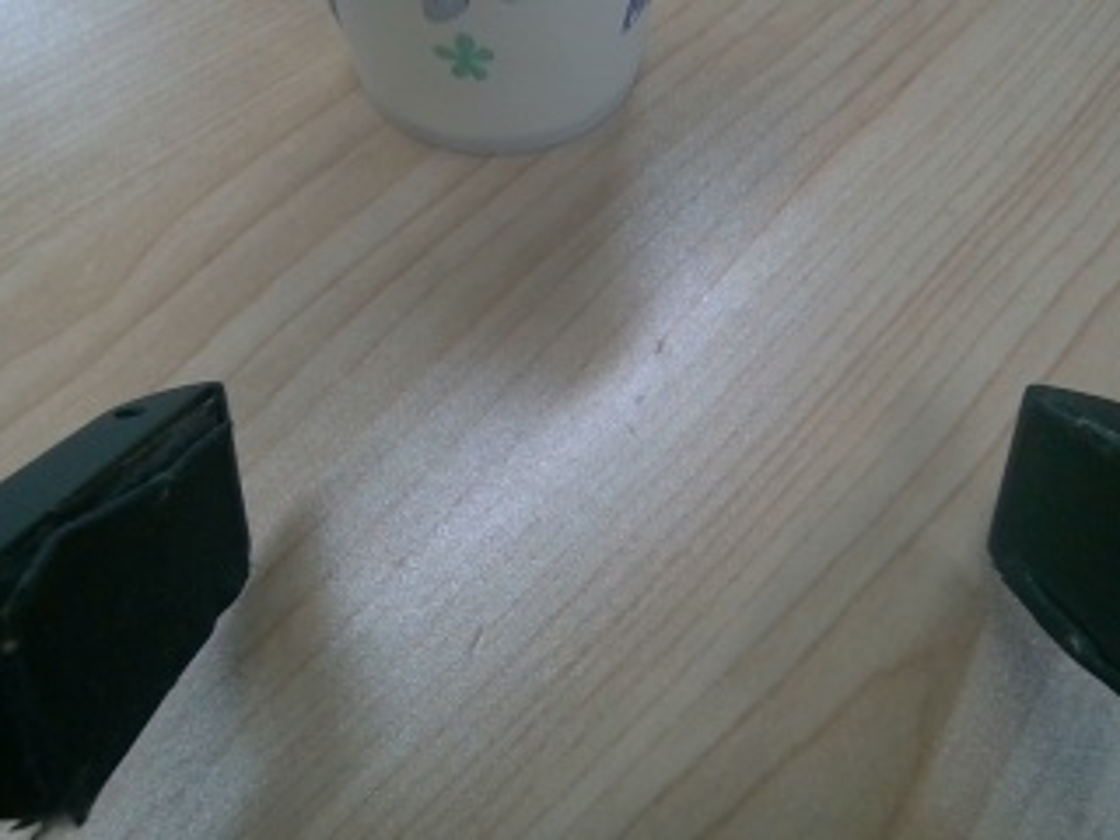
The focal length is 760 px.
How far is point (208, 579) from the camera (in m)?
0.079
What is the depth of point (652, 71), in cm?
14.0
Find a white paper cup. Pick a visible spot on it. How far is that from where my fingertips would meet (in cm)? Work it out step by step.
Where the fingertips would meet: at (638, 433), depth ≈ 11.2 cm
White paper cup: at (495, 75), depth ≈ 11.6 cm
Forward = object depth - fingertip depth = 11.6 - 11.2 = 0.4 cm
Right of the fingertips ≈ -2.1 cm
Down from the fingertips ≈ -5.5 cm
Total distance = √(forward² + right² + down²) = √(0.4² + (-2.1)² + (-5.5)²) = 5.9 cm
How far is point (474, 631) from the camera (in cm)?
9.7
